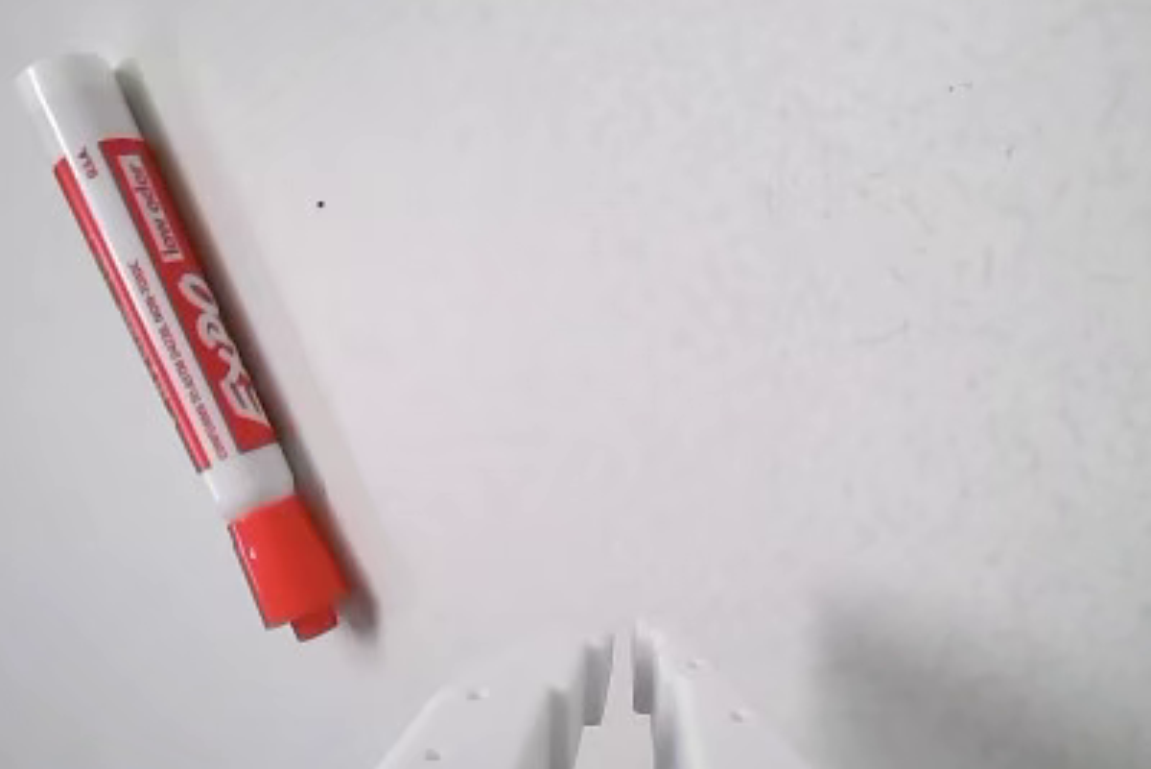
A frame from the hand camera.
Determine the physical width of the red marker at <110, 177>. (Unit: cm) 1.6 cm.
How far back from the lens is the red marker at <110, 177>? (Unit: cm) 19.1 cm.
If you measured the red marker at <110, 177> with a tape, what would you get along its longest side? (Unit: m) 0.121 m.
